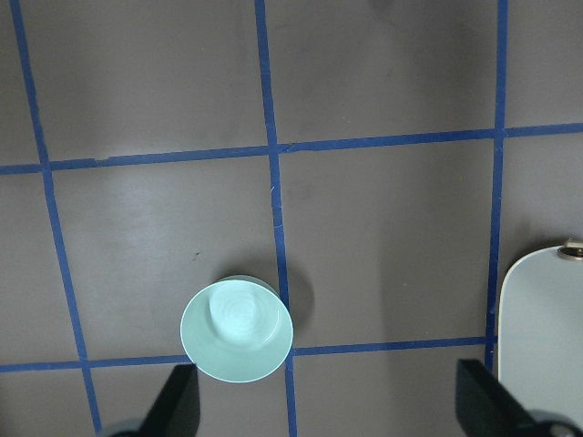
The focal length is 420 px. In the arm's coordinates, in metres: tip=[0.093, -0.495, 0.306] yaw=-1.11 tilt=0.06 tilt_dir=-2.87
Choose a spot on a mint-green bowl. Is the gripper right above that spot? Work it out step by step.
Mint-green bowl: at (238, 329)
Where the gripper would land: (307, 224)
Gap right in the image ≈ -0.082 m
Gap up in the image ≈ -0.123 m
Image right, in the arm's axes = (cos(yaw), sin(yaw)) = (cos(-1.11), sin(-1.11)) = (0.445, -0.896)
Image up, in the arm's axes = (-sin(yaw), cos(yaw)) = (0.896, 0.445)
Move = gap right · image right + gap up · image up = -0.082 · (0.445, -0.896) + (-0.123) · (0.896, 0.445) = (-0.147, 0.019) m
New position = tip + move = (0.093, -0.495) + (-0.147, 0.019) = (-0.054, -0.476) m
Length of the move = √((-0.147)² + 0.019²) = 0.148 m
Lined up (within 0.02 m)? 0.148 ≥ 0.02, so no
